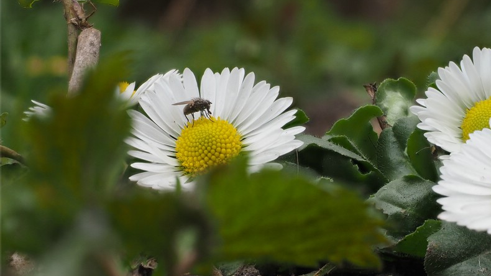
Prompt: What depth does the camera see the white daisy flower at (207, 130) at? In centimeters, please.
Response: Maybe 12.7 centimeters.

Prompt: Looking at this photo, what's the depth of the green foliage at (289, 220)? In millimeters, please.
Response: Roughly 93 millimeters from the viewpoint.

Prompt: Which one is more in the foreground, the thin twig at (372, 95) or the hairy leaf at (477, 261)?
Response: The hairy leaf, by the look of it.

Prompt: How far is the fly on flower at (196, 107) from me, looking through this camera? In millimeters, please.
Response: The depth is 129 millimeters.

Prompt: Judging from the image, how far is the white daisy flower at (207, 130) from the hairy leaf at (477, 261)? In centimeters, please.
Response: ~4.0 centimeters

